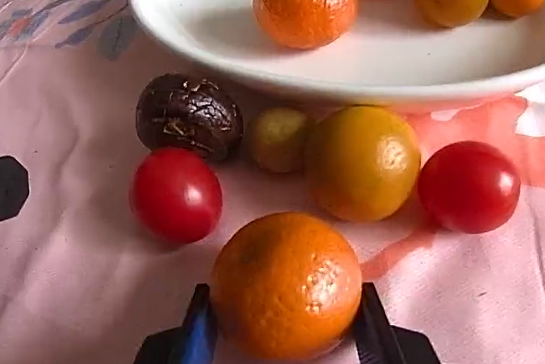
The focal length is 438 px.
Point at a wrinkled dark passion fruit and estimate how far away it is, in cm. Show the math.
Position in the image: (189, 117)
Endpoints: (184, 148), (197, 79)
Size in pixels = sqrt((197 - 184)^2 + (148 - 79)^2) = 70 px
Real size ≈ 2.4 cm
Depth = focal length * real size / size in pixels = 438 * 2.4 / 70 = 15.0 cm
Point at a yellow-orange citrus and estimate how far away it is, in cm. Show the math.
Position in the image: (363, 163)
Endpoints: (362, 106), (362, 223)
Size in pixels = 223 - 106 = 117 px
Real size ≈ 3.5 cm
Depth = focal length * real size / size in pixels = 438 * 3.5 / 117 = 13.1 cm
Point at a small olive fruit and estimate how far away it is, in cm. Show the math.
Position in the image: (279, 140)
Endpoints: (271, 174), (283, 107)
Size in pixels = sqrt((283 - 271)^2 + (174 - 107)^2) = 68 px
Real size ≈ 2.3 cm
Depth = focal length * real size / size in pixels = 438 * 2.3 / 68 = 14.8 cm
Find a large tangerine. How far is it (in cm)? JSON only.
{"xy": [306, 1], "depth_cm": 16.4}
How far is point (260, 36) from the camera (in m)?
0.198
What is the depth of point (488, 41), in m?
0.181
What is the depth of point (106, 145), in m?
0.180
